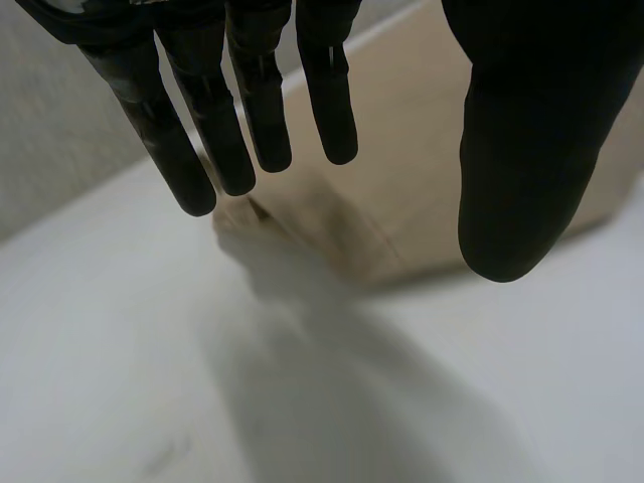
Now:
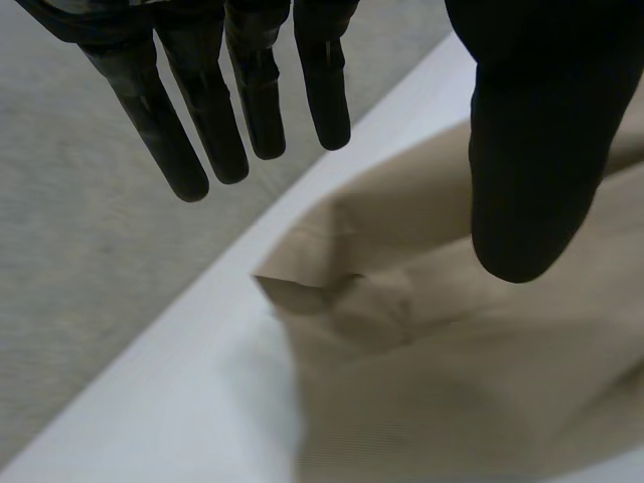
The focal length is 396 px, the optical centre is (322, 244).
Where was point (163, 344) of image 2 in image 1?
[142, 178]
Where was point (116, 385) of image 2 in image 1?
[106, 196]
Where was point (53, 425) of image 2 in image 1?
[61, 211]
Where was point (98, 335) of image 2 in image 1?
[97, 161]
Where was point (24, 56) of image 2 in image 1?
out of view
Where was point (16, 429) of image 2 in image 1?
[36, 207]
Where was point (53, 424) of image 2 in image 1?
[61, 211]
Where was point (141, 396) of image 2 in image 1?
[121, 205]
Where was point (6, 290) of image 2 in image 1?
[39, 111]
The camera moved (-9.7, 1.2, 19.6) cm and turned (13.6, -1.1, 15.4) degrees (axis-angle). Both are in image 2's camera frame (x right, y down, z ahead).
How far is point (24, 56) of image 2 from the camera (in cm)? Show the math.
Same point in image 1: out of view, so can't triangulate
Depth ≈ 40.4 cm
